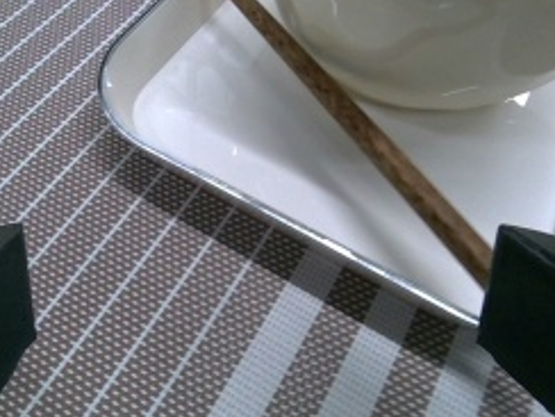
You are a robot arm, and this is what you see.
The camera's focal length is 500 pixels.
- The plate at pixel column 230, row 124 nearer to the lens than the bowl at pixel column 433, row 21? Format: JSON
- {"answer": false}
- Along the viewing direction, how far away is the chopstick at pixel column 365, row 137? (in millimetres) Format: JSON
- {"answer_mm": 144}
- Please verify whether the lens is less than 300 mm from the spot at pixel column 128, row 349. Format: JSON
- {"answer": true}
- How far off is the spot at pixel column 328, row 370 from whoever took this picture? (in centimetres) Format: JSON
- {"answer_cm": 12.8}
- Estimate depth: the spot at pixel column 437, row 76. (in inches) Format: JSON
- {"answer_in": 5.4}
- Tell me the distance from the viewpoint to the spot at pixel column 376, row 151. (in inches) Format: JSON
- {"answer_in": 5.6}
